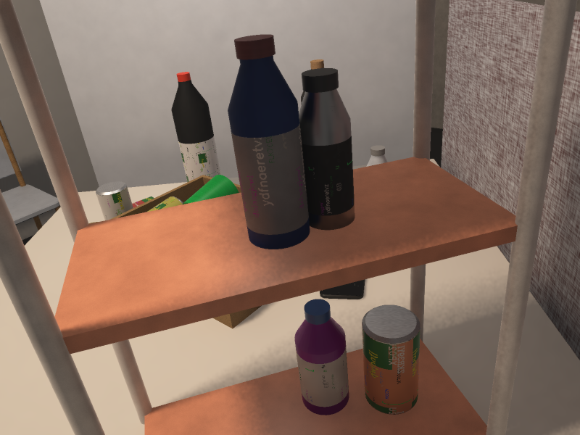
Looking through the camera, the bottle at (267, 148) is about 372 mm away.
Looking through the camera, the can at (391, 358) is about 535 mm away.
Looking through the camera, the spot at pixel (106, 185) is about 1048 mm away.
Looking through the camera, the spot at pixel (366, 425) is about 573 mm away.
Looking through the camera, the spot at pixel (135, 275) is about 403 mm away.
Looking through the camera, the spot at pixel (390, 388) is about 557 mm away.
